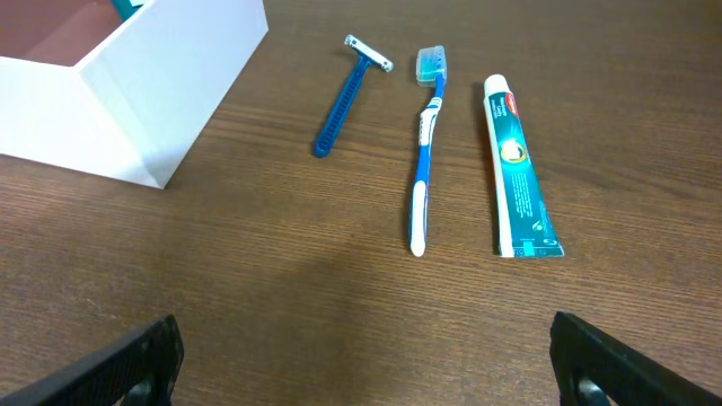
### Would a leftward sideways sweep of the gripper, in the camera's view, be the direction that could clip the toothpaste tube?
No

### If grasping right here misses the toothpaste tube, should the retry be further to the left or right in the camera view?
Right

